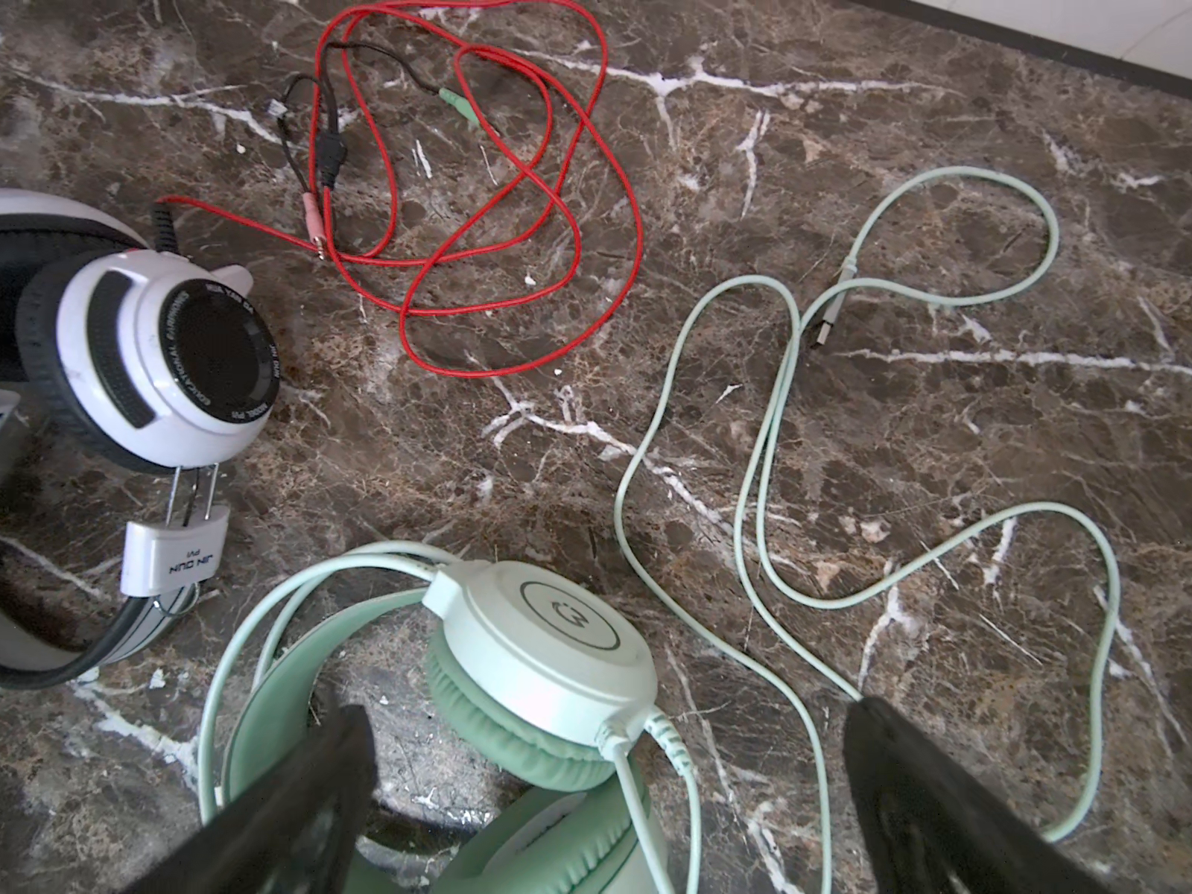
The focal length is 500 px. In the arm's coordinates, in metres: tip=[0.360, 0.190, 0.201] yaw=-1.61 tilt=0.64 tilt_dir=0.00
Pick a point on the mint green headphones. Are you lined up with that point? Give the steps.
Mint green headphones: pixel (547, 642)
Where the gripper would land if lowered straight down: (616, 607)
Error right in the picture ≈ -0.026 m
Error up in the picture ≈ -0.005 m
Picture right, in the arm's axes = (cos(yaw), sin(yaw)) = (cos(-1.61), sin(-1.61)) = (-0.039, -0.999)
Picture up, in the arm's axes = (-sin(yaw), cos(yaw)) = (0.999, -0.039)
Move = error right × picture right + error up × picture up = -0.026 × (-0.039, -0.999) + (-0.005) × (0.999, -0.039) = (-0.004, 0.026) m
New position = tip + move = (0.360, 0.190) + (-0.004, 0.026) = (0.356, 0.216) m
Distance to move = √((-0.004)² + 0.026²) = 0.026 m
Lined up (within 0.02 m)? 0.026 ≥ 0.02, so no
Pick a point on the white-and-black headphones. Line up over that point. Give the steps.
White-and-black headphones: pixel (153, 363)
Where the gripper would land if lowered straight down: (616, 607)
Error right in the picture ≈ -0.185 m
Error up in the picture ≈ 0.099 m
Picture right, in the arm's axes = (cos(yaw), sin(yaw)) = (cos(-1.61), sin(-1.61)) = (-0.039, -0.999)
Picture up, in the arm's axes = (-sin(yaw), cos(yaw)) = (0.999, -0.039)
Move = error right × picture right + error up × picture up = -0.185 × (-0.039, -0.999) + 0.099 × (0.999, -0.039) = (0.106, 0.181) m
New position = tip + move = (0.360, 0.190) + (0.106, 0.181) = (0.466, 0.371) m
Distance to move = √(0.106² + 0.181²) = 0.210 m
Lined up already (within 0.02 m)? 0.210 ≥ 0.02, so no
